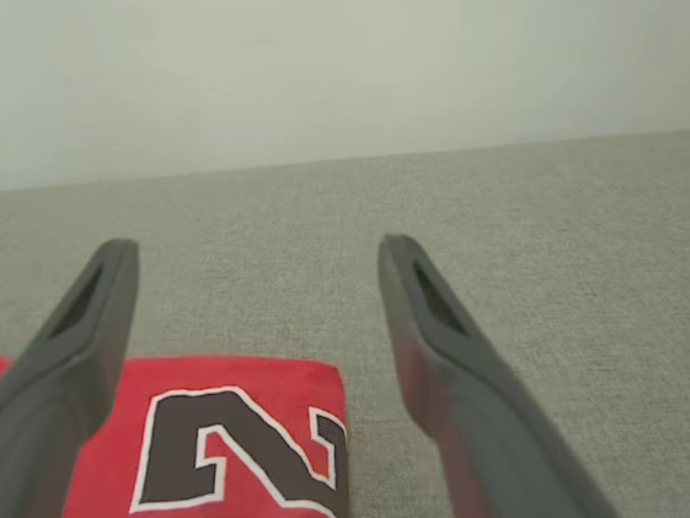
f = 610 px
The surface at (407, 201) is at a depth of 15 in.
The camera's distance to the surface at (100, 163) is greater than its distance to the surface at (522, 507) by 22 in.
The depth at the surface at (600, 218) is 14 in.
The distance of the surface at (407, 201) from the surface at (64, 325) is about 12 in.
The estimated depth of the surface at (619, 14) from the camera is 22 in.
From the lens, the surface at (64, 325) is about 3 in away.
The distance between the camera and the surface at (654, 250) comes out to 13 in.
